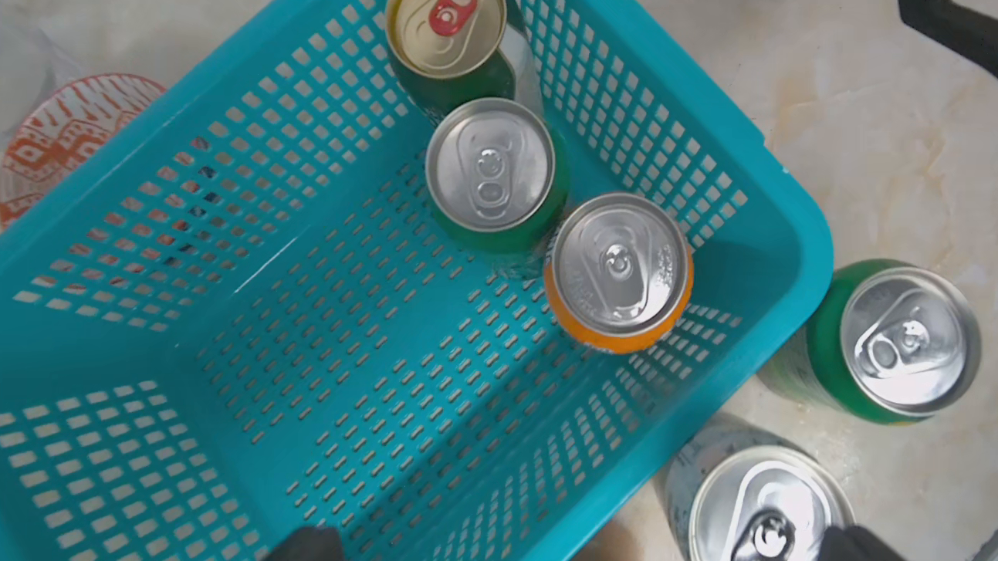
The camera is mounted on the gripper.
The lateral move that lines the hand up with the teal basket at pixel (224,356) is 208mm left.
The distance separating the silver can at pixel (754,501) from the fingertips is 99mm.
The separation between the fingertips and the silver-topped green can at pixel (882,353) measures 166mm.
In camera coordinates, the teal basket has a depth of 320mm.
The straight-line distance between the gripper tips and the orange can at pixel (620,266) is 119mm.
